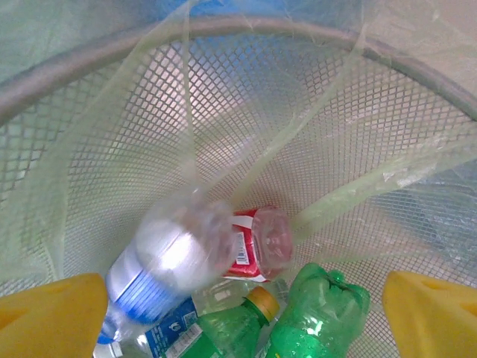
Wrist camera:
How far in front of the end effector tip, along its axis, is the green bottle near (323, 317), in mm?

approximately 83 mm

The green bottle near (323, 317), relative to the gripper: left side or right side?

right

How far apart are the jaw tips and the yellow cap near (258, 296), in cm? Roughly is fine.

approximately 19 cm

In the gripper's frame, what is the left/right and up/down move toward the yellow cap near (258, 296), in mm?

right by 16 mm and down by 138 mm

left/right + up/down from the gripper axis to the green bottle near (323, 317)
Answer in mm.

right by 61 mm and down by 116 mm

